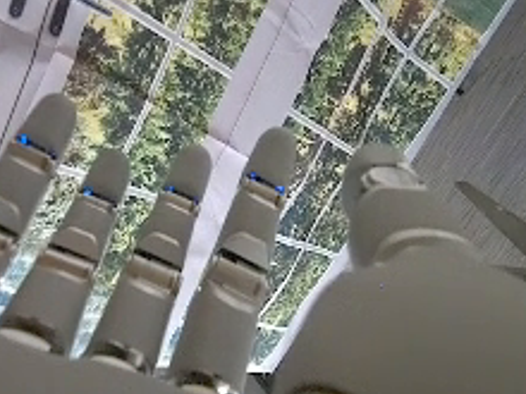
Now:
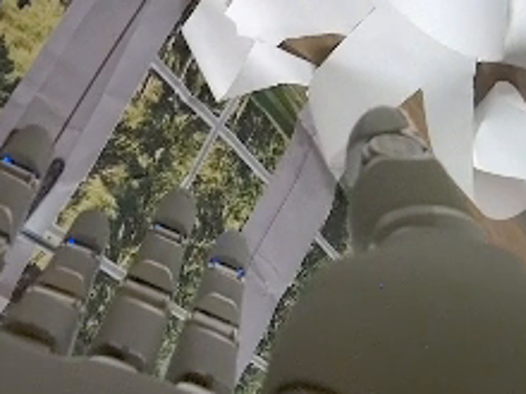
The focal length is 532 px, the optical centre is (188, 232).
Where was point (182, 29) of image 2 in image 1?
out of view
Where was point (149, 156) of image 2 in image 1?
out of view
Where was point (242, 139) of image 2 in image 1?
out of view
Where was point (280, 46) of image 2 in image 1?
out of view
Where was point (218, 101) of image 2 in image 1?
out of view
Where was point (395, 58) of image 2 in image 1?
out of view
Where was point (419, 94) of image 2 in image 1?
out of view
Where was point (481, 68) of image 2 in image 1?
out of view
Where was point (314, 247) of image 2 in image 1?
out of view
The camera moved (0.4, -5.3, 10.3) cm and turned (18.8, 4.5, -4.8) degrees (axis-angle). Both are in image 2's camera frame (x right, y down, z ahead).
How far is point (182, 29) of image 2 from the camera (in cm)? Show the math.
Same point in image 1: out of view, so can't triangulate
Depth by eye ≈ 56.1 cm
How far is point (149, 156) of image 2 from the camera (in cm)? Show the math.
Same point in image 1: out of view, so can't triangulate
Depth by eye ≈ 59.5 cm
